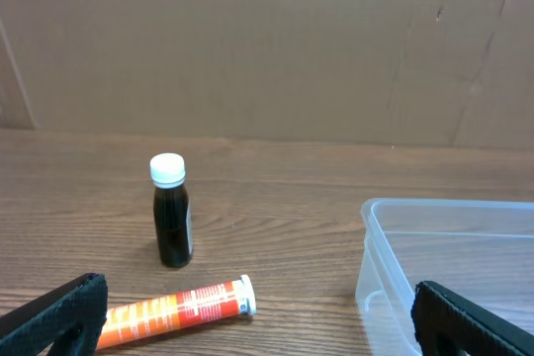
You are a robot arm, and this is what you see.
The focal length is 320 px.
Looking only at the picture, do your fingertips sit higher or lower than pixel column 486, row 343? Higher.
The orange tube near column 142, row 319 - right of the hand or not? No.
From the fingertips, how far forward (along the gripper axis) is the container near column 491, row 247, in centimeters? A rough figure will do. Approx. 17cm.
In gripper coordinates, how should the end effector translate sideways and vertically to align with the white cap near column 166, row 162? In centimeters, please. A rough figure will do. 8cm left / 4cm down.
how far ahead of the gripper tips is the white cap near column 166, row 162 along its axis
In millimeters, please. Approx. 192mm.
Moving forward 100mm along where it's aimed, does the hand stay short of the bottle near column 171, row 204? Yes.
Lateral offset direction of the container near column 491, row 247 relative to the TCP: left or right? Right.
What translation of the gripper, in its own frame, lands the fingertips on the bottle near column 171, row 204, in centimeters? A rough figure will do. 8cm left / 8cm down / 18cm forward.
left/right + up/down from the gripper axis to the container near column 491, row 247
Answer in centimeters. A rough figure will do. 21cm right / 11cm down.
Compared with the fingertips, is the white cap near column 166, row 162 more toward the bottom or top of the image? Top.
